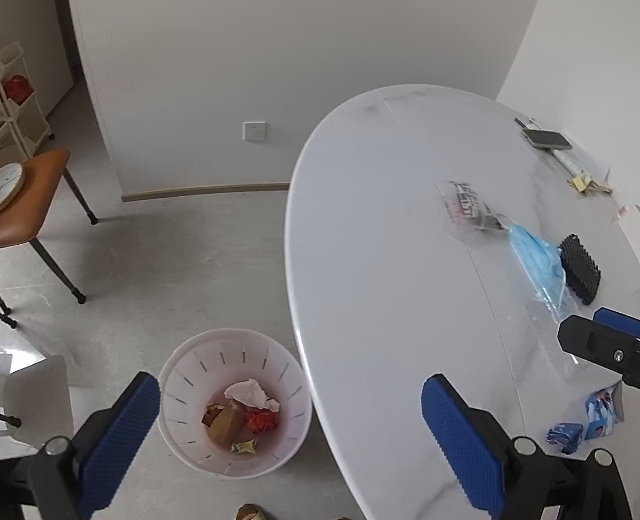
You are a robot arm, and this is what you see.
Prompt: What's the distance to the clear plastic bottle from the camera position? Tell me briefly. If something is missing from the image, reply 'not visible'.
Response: not visible

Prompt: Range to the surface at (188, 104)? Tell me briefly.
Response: The camera is 1048 mm from the surface at (188, 104).

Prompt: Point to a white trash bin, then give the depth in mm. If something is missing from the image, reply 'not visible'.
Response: (191, 370), 539 mm

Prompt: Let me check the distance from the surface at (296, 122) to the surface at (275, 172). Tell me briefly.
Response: It comes to 284 mm.

